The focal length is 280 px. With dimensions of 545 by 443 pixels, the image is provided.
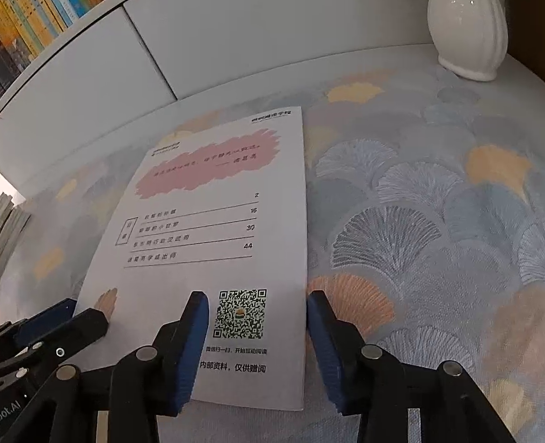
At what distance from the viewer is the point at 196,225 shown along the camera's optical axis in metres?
0.176

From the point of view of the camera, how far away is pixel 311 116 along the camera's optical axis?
0.222 meters

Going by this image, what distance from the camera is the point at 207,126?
0.265m

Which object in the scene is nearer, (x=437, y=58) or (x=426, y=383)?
(x=426, y=383)

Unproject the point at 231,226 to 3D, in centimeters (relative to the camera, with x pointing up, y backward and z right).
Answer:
(-0.3, -16.7, -2.4)

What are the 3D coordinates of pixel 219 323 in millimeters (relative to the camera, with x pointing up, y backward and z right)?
(-50, -128, -25)

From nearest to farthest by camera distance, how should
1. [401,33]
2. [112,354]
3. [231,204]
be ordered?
[112,354], [231,204], [401,33]

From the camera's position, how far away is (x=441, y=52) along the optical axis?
220 millimetres

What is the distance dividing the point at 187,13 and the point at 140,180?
0.221 meters

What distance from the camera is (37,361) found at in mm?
85

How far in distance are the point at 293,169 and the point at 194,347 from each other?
0.131 metres

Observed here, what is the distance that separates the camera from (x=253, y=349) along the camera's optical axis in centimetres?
11.7

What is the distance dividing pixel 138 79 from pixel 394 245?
1.252ft

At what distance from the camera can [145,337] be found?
0.434ft

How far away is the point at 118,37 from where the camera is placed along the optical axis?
269 mm

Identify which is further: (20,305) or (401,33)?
(401,33)

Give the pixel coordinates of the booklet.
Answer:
(214, 225)

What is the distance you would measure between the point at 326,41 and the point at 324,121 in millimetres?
176
